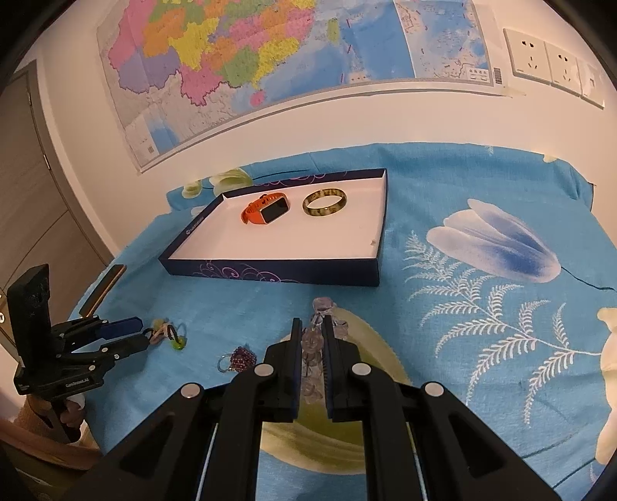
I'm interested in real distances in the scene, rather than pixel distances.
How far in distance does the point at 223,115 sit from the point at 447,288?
492 mm

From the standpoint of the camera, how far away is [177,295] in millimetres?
267

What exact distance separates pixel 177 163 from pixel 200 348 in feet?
1.767

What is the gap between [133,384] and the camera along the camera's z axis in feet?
0.580

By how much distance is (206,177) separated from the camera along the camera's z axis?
520 mm

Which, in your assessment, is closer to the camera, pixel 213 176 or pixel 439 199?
pixel 439 199

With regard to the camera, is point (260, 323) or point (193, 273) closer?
point (260, 323)

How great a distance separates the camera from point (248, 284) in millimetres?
244

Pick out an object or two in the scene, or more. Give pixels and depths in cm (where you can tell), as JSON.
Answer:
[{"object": "mottled bangle", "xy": [325, 203]}, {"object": "purple beaded bracelet", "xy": [241, 357]}, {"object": "map", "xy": [289, 50]}, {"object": "orange watch", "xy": [266, 208], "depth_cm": 31.5}, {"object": "clear bead bracelet", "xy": [311, 343]}, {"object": "dark blue tray", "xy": [270, 266], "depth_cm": 21.9}]

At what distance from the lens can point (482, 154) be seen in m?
0.273

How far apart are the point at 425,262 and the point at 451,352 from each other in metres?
0.091

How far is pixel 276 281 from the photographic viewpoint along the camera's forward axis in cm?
23.4

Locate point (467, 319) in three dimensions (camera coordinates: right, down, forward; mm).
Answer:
(118, 40, 145)

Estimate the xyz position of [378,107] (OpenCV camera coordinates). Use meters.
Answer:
(0.111, -0.258, 0.308)

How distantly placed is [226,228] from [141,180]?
0.544 metres

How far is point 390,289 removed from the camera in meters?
0.190

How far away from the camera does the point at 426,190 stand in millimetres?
280

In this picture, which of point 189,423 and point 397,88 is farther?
point 397,88
